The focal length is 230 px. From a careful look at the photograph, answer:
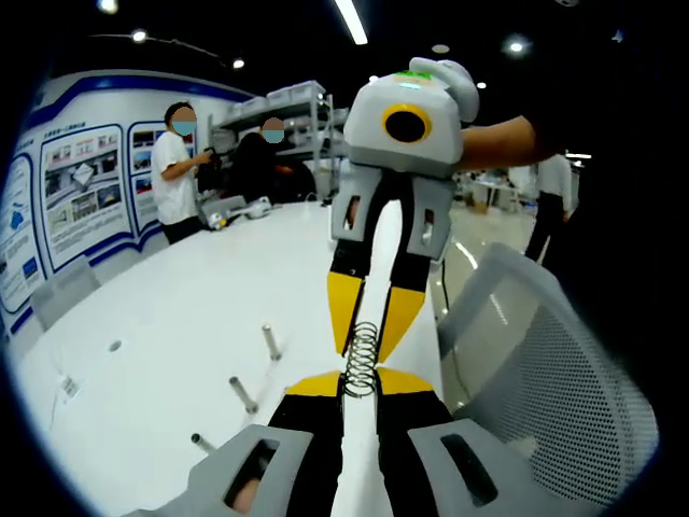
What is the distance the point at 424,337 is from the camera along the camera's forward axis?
0.324 metres

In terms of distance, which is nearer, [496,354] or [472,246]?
[496,354]

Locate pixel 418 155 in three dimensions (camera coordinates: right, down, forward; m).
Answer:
(0.042, -0.067, 0.125)

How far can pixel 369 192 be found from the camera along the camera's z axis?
0.147 metres

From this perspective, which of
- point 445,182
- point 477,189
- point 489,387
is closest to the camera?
point 445,182

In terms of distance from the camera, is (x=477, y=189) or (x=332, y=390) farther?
(x=477, y=189)

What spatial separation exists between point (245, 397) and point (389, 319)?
194 mm

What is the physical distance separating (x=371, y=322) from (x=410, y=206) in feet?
0.848

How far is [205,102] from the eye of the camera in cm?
184.8

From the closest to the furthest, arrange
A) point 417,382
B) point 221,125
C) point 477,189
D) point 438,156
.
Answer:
point 417,382
point 438,156
point 221,125
point 477,189

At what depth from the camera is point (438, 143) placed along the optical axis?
11.4cm

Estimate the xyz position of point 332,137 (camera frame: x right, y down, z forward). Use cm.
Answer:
(-21.9, -148.2, 236.9)

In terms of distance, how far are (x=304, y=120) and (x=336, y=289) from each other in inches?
119.16

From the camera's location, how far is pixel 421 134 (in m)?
0.108

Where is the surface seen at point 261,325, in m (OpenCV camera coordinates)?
(-0.157, 0.108, 0.367)

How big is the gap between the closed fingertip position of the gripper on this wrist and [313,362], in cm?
20.0

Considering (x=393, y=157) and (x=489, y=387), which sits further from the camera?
(x=489, y=387)

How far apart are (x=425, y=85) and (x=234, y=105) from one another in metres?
3.333

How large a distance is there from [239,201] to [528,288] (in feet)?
5.460

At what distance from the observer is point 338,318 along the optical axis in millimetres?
129

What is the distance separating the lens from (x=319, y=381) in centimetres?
9.3

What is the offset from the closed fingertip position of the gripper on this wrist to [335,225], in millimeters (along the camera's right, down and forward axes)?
(-13, -83, 27)

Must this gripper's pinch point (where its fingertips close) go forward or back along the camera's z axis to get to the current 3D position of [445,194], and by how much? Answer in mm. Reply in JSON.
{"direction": "forward", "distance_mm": 26}

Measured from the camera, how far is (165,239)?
1751 millimetres

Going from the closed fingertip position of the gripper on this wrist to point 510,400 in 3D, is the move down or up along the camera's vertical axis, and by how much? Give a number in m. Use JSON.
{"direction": "down", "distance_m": 0.087}

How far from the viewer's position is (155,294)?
0.460 metres

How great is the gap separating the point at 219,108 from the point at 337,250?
10.912ft
